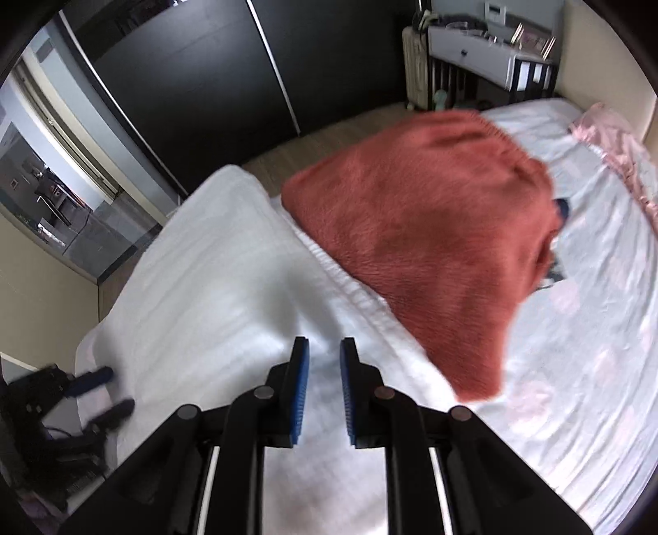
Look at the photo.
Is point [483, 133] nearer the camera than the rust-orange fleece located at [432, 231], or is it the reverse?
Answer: the rust-orange fleece located at [432, 231]
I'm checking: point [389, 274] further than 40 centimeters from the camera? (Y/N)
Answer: N
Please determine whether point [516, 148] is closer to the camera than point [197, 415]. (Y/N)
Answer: N
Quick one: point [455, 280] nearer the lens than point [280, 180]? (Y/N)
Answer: Y
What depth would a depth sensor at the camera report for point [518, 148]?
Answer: approximately 21.7 centimeters
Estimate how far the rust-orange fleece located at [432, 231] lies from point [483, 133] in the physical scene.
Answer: approximately 18.7 centimeters
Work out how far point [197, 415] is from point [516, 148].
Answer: approximately 37.9 centimeters
